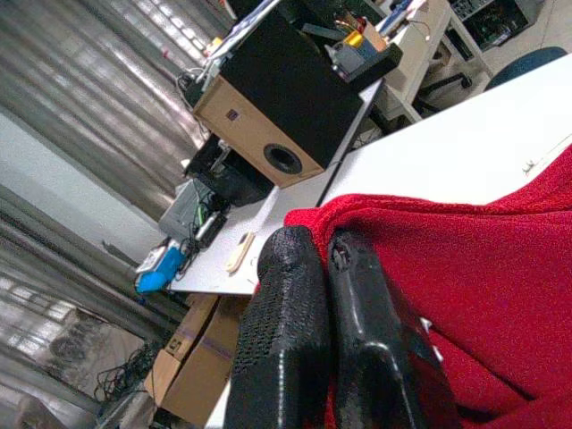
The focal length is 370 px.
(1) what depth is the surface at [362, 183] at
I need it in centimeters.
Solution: 72 centimeters
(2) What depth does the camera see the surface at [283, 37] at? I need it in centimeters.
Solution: 90 centimeters
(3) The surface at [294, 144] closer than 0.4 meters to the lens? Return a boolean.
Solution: False
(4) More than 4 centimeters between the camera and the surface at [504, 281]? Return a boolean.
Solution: True
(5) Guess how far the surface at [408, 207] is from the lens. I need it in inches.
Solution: 4 inches
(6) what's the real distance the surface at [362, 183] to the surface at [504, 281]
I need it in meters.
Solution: 0.63 meters
